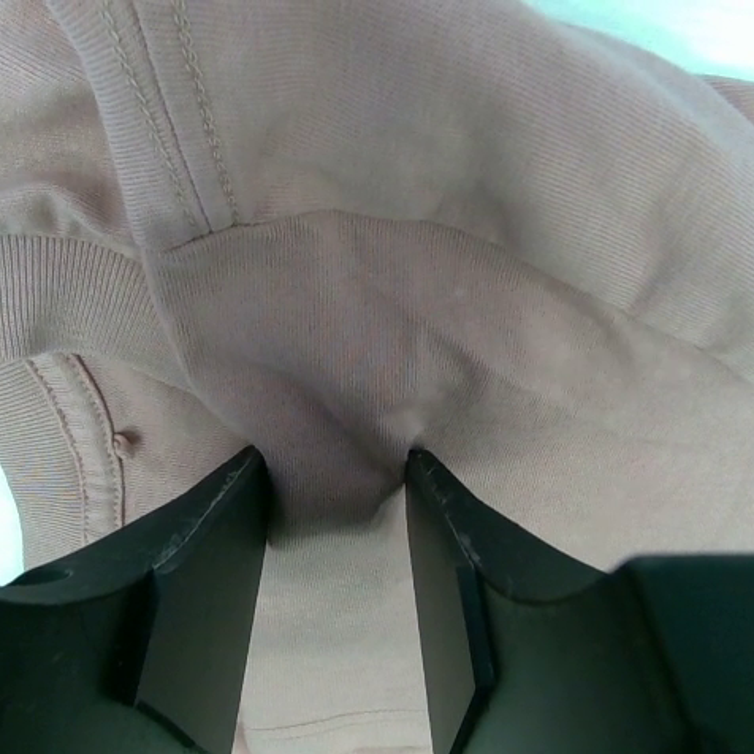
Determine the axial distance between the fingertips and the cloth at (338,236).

0.9 inches.

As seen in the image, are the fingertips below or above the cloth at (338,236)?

Below.

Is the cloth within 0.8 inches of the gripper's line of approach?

No.

